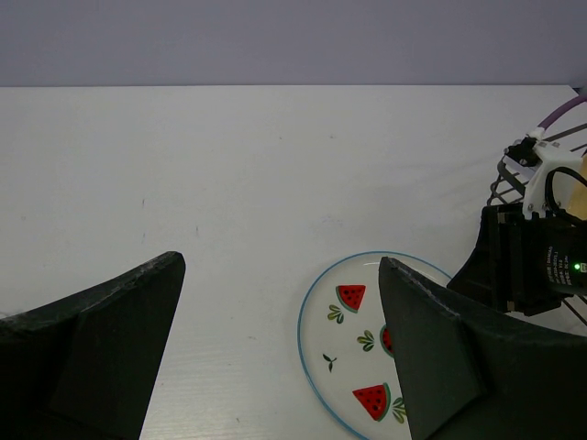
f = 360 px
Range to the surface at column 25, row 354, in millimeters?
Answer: 64 millimeters
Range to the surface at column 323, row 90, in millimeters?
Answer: 651 millimeters
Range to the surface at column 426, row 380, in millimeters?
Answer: 96 millimeters
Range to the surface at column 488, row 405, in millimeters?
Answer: 66 millimeters
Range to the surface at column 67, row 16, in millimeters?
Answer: 530 millimeters
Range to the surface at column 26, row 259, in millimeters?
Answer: 408 millimeters
